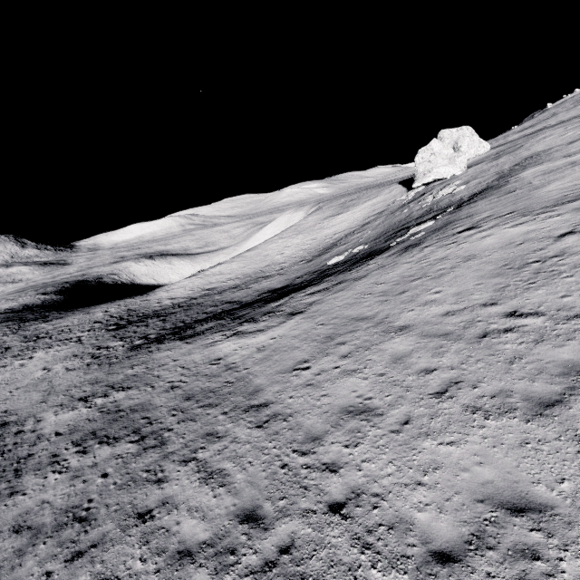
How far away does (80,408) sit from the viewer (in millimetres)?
17203

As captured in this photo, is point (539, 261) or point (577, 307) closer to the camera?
point (577, 307)

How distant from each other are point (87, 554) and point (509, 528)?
10271mm

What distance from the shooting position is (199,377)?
1570cm

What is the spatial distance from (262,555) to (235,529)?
3.49ft

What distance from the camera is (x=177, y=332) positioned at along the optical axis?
27.5 meters

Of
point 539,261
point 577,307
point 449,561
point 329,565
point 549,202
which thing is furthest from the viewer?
point 549,202

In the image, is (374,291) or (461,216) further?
(461,216)

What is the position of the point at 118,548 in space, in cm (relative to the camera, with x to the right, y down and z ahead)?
(-459, 692, 776)

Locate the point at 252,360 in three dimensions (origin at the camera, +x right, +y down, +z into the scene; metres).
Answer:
(-1.97, 3.67, 15.16)

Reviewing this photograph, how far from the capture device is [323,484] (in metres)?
7.30

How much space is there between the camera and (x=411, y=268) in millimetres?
16578

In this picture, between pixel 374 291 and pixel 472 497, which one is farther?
pixel 374 291

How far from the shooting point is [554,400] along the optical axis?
6812mm

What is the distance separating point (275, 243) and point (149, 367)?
142 ft

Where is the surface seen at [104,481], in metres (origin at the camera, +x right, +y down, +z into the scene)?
(-6.67, 6.90, 10.44)

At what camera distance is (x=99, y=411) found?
52.4 feet

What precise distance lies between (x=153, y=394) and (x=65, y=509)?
6.29 m

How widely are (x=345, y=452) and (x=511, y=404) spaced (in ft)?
14.2

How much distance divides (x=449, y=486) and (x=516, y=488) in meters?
1.18

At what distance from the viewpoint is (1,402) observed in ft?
74.1

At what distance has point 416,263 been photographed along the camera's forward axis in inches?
667

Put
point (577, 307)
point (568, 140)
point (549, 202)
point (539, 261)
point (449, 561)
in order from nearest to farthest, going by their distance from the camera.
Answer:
point (449, 561), point (577, 307), point (539, 261), point (549, 202), point (568, 140)
